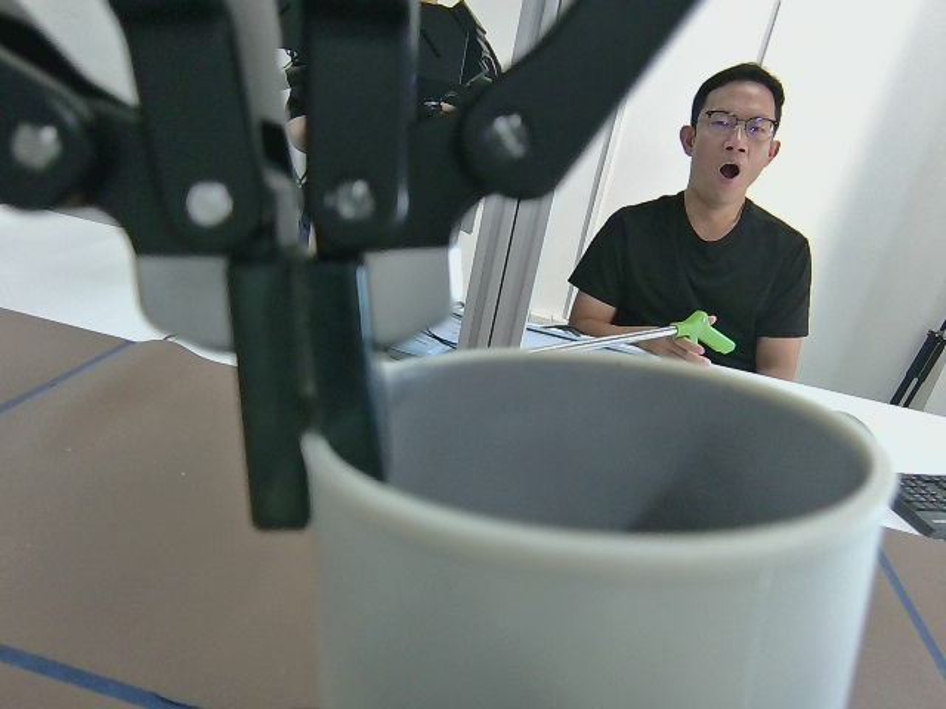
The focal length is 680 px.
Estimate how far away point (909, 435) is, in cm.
120.3
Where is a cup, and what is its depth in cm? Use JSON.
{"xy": [652, 520], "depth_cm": 15.8}
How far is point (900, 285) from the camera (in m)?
2.406
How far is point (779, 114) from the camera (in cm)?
136.7
